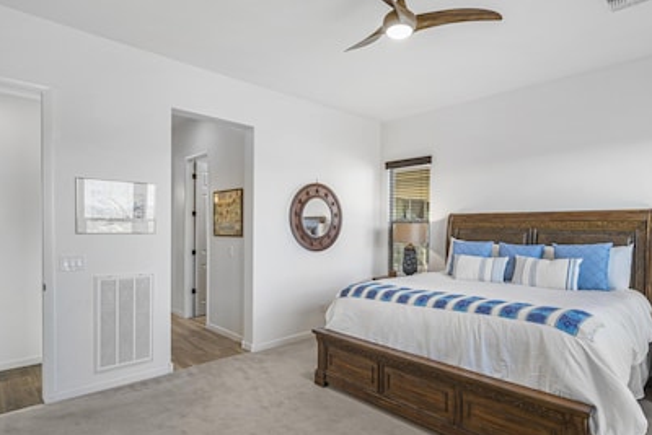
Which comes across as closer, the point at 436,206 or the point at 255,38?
the point at 255,38

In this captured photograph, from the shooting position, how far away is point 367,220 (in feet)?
19.1

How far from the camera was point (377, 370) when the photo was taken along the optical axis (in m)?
3.04

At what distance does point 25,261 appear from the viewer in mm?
4105

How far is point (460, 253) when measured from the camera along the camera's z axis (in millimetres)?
4397

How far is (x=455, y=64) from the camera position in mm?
3850

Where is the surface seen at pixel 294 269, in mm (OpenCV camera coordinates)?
(-365, 625, 4916)

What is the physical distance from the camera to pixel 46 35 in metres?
3.25

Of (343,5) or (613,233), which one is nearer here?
(343,5)

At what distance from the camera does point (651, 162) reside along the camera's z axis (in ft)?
11.7

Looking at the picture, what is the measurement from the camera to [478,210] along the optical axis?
4.85m

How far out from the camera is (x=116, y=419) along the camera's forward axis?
2.96 metres

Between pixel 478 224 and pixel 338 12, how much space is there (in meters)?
2.90

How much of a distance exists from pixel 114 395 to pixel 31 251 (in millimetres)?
1767

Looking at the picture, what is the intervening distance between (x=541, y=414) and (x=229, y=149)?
432 centimetres

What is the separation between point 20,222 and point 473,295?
418cm

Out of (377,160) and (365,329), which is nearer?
(365,329)

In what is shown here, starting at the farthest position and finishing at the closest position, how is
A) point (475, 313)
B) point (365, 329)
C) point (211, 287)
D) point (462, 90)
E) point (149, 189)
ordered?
point (211, 287)
point (462, 90)
point (149, 189)
point (365, 329)
point (475, 313)

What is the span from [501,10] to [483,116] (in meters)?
2.11

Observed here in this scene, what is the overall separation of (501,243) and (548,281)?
889mm

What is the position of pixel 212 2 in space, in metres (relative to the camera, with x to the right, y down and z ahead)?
(-0.78, -1.50, 2.89)

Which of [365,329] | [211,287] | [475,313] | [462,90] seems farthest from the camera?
[211,287]

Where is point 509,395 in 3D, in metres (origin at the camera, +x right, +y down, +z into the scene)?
(1.05, 1.01, 2.27)
